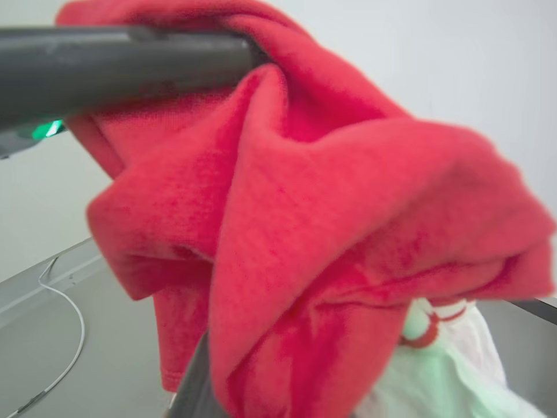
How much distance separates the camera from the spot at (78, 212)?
Close to 62.7 cm.

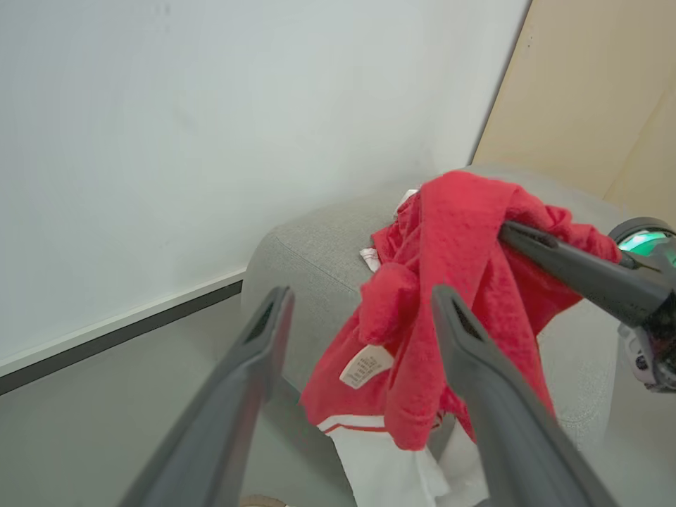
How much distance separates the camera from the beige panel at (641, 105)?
Close to 111.9 cm.

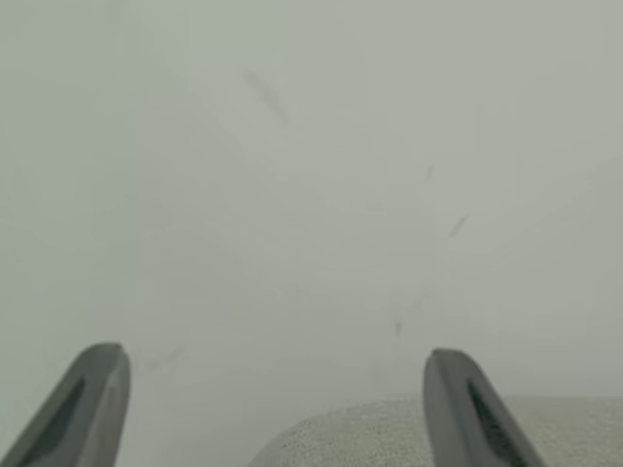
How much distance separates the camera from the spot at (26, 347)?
Close to 56.2 cm.

